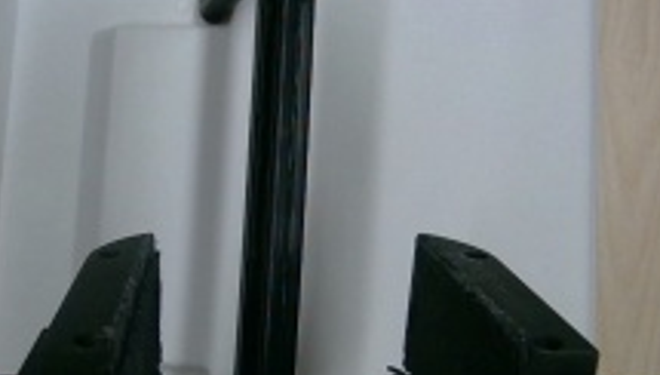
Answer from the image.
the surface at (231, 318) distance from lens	14.5 cm
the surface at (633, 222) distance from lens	30.5 cm
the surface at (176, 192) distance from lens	15.3 cm
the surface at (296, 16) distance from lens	12.0 cm
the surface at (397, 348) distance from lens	14.8 cm
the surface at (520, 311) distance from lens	8.1 cm
